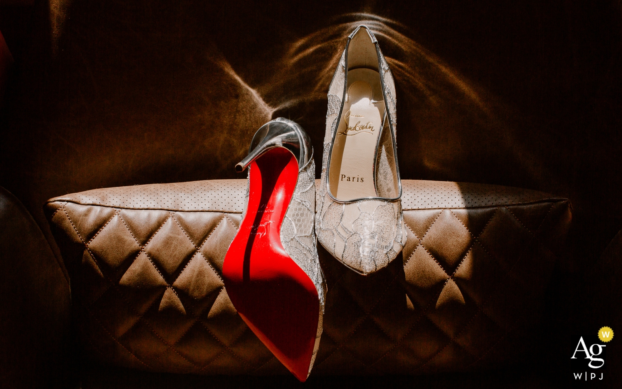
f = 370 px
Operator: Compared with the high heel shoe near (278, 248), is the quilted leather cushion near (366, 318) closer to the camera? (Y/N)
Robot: N.
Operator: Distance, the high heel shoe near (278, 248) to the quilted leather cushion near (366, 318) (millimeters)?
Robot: 141
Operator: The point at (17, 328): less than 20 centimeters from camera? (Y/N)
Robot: N.
